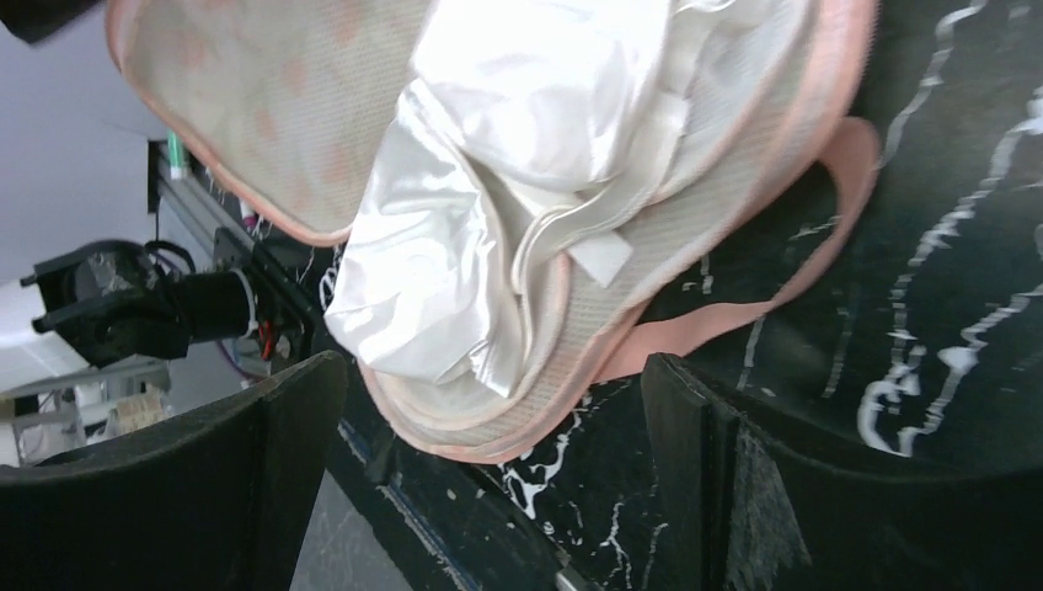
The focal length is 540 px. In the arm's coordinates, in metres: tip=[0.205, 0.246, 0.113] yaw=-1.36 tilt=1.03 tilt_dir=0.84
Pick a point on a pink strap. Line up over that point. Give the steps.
Pink strap: at (849, 156)
Going straight down, the gripper lands at: (661, 324)
Error right in the picture ≈ 0.064 m
Error up in the picture ≈ 0.061 m
Picture right, in the arm's axes = (cos(yaw), sin(yaw)) = (cos(-1.36), sin(-1.36)) = (0.209, -0.978)
Picture up, in the arm's axes = (-sin(yaw), cos(yaw)) = (0.978, 0.209)
Move = error right × picture right + error up × picture up = 0.064 × (0.209, -0.978) + 0.061 × (0.978, 0.209) = (0.073, -0.050) m
New position = tip + move = (0.205, 0.246) + (0.073, -0.050) = (0.278, 0.196) m
Distance to move = √(0.073² + (-0.050)²) = 0.088 m
Lined up before the move (within 0.02 m)? 0.088 ≥ 0.02, so no
